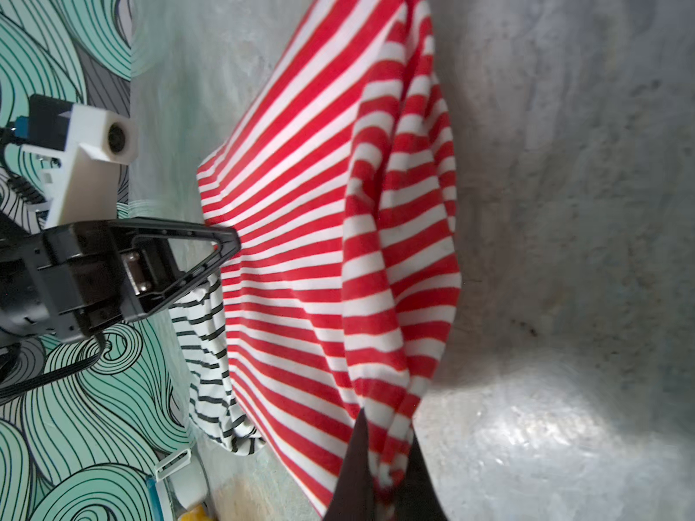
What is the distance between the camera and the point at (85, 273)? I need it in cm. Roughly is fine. 21 centimetres
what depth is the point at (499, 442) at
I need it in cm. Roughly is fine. 11 centimetres
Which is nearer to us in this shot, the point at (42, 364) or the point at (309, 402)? the point at (309, 402)
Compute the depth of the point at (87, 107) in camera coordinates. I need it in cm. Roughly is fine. 22 centimetres
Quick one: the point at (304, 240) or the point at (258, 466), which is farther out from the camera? the point at (258, 466)
